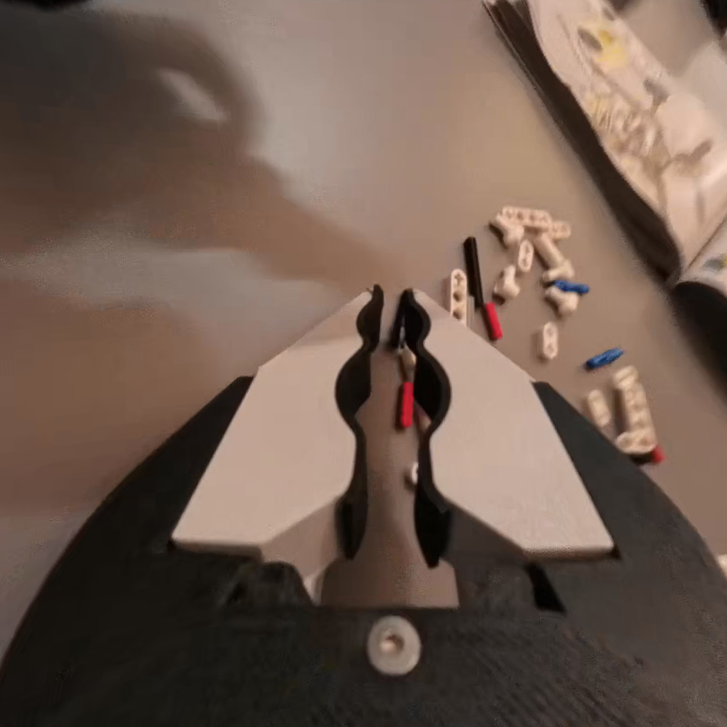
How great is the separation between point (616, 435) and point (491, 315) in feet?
0.28

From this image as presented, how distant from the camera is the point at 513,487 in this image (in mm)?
72

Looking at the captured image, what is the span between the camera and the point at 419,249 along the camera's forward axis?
17.9 centimetres

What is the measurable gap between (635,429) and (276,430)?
0.587 feet

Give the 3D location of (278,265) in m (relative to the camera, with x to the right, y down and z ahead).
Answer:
(-0.028, -0.033, 0.152)

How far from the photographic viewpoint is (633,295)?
234 mm

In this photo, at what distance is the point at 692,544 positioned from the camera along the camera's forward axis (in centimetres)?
6.3

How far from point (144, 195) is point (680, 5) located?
49.4cm

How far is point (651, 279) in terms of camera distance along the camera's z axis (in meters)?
0.24

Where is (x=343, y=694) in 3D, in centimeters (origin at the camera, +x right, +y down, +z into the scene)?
(-0.2, 3.4, 4.9)

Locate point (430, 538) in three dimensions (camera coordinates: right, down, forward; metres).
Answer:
(0.012, 0.030, 0.079)

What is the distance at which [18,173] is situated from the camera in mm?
127

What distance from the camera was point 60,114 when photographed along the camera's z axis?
0.441 feet

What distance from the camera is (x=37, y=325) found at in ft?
0.40

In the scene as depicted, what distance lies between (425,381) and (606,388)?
14.4 centimetres

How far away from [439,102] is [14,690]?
0.753ft

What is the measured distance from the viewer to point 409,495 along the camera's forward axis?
0.15 meters
